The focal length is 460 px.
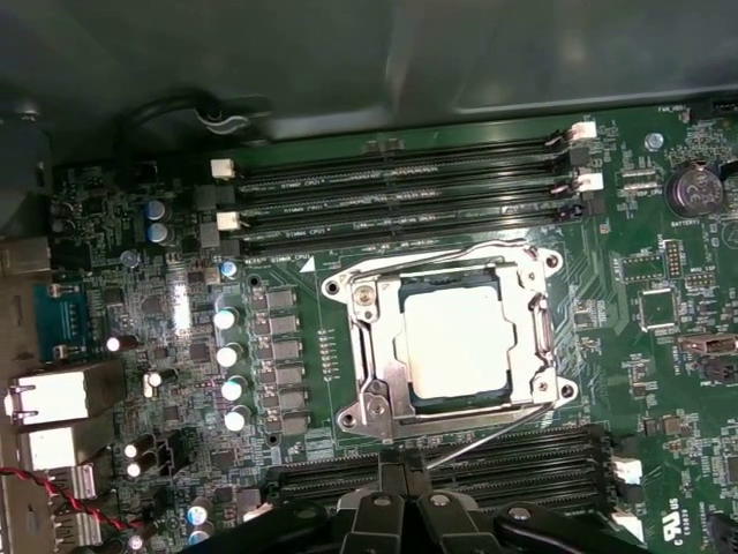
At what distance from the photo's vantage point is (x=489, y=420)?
0.190m

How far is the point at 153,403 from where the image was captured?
18.7 cm

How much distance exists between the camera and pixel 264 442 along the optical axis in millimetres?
189

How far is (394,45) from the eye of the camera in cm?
13.3

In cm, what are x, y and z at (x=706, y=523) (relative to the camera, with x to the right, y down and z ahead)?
(14.6, 10.5, 19.6)

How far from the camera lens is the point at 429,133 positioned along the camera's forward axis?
192 millimetres

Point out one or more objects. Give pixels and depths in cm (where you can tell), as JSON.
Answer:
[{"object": "green circuit board", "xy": [657, 347], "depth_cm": 19.6}, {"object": "CPU cover", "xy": [525, 335], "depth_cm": 18.7}, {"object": "thin wire lever", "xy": [484, 439]}]

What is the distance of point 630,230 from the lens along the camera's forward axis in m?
0.196

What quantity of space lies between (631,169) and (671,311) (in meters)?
0.064

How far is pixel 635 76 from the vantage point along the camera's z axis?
17.1 cm

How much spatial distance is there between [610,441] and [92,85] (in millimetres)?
221

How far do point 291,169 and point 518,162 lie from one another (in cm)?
9.5

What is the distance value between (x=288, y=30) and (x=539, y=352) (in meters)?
0.149

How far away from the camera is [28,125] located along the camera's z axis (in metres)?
0.141

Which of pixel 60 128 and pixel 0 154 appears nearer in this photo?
pixel 0 154

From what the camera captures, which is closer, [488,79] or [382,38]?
[382,38]

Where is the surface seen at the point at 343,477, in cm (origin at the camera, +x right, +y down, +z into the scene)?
(-1.1, 8.0, 18.7)
